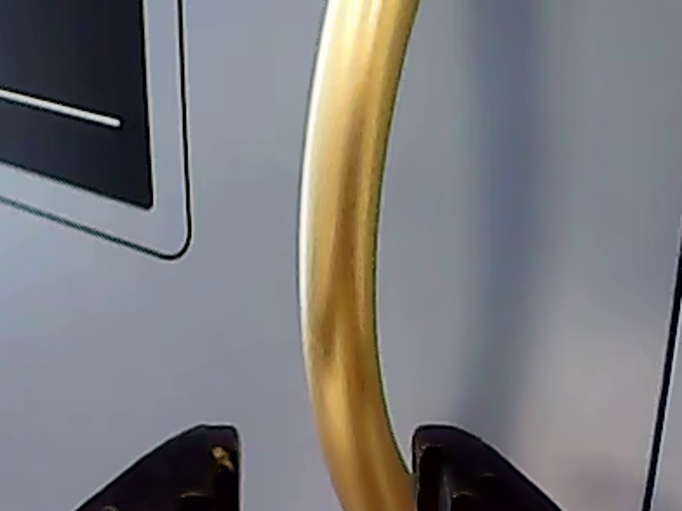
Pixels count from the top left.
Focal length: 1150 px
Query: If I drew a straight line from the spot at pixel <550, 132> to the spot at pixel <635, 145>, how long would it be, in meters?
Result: 0.013 m
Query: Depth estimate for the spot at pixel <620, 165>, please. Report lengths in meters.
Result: 0.149 m
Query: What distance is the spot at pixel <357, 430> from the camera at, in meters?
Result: 0.151 m
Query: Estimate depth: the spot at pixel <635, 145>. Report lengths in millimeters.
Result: 147 mm
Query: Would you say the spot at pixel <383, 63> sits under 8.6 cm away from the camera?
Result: no
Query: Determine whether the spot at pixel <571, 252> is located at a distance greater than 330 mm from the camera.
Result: no
